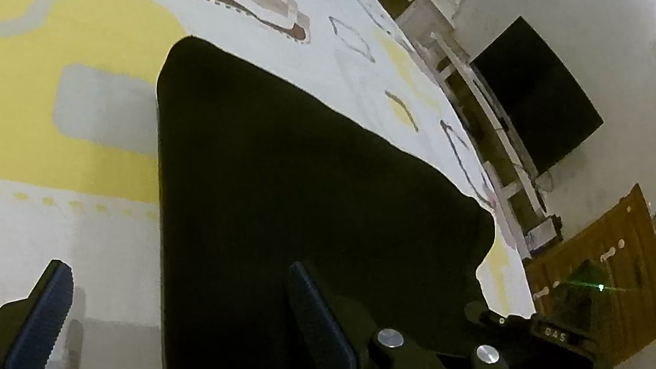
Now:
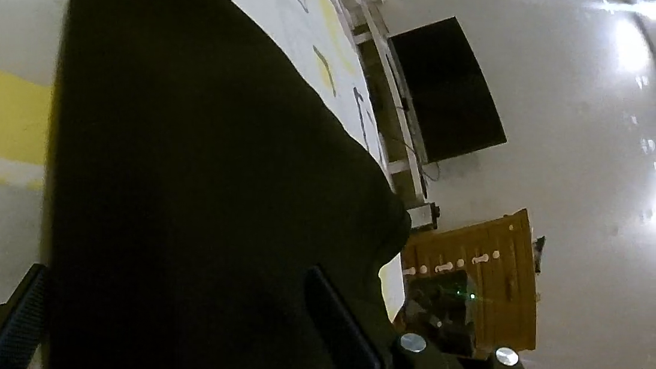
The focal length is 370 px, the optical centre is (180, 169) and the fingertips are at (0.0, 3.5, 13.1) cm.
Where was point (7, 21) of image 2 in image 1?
[117, 117]
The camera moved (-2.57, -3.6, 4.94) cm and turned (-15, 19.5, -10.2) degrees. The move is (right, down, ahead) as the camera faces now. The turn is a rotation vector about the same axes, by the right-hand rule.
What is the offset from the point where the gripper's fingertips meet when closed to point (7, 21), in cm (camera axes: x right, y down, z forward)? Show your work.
Same point in image 1: (117, 117)
Lens distortion: too large to triangulate
Depth ≈ 11.3 cm
Right of the camera ≈ -6.1 cm
Down from the camera ≈ -5.2 cm
From the fingertips = (right, down, depth) - fingertips = (-6.1, -5.2, 11.3) - (0.0, 3.5, 13.1) = (-6.1, -8.7, -1.8) cm
Would closing now pinch that exact spot? no
